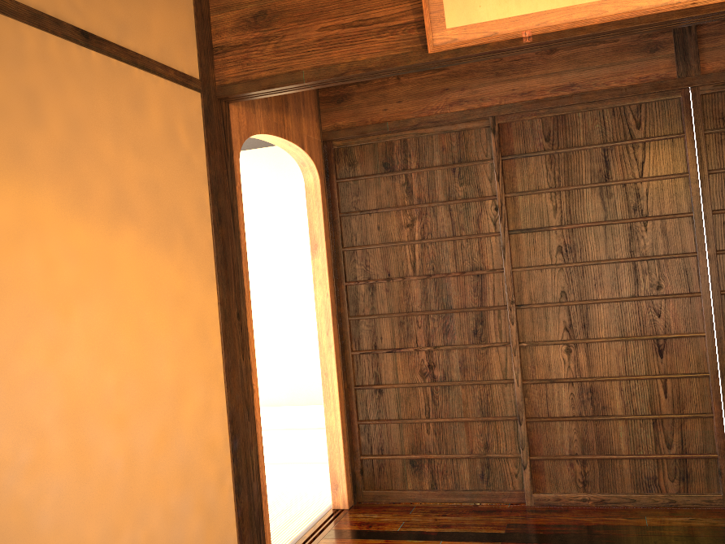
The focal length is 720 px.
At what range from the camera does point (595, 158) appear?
354cm

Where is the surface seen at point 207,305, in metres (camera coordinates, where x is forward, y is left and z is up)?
(2.70, 0.57, -0.12)

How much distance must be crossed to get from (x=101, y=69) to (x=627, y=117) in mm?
2468

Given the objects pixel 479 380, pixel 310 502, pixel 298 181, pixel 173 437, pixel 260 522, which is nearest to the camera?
pixel 173 437

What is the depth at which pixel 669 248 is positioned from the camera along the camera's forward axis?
11.3ft

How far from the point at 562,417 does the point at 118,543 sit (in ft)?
7.45

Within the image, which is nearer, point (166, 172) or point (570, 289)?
point (166, 172)

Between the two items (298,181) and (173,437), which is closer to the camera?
(173,437)

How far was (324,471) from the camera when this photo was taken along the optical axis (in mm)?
4705

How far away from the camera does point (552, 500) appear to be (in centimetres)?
364

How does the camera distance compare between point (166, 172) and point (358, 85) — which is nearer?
point (166, 172)

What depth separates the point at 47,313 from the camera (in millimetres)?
1928

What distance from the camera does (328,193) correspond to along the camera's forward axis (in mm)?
3992

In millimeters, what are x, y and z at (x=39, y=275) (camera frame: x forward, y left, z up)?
(1909, 845, -8)

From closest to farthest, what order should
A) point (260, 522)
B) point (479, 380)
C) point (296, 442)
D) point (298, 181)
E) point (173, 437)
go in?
point (173, 437) → point (260, 522) → point (479, 380) → point (296, 442) → point (298, 181)

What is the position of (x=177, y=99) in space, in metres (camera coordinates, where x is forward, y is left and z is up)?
(2.61, 0.67, 0.62)

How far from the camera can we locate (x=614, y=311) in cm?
354

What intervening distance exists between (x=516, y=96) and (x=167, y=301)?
2.12m

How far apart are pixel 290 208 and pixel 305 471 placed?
313 centimetres

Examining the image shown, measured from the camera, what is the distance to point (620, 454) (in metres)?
3.54

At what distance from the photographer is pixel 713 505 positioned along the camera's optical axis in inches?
134

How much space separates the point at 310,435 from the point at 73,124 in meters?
4.12

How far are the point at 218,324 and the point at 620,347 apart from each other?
1986 mm
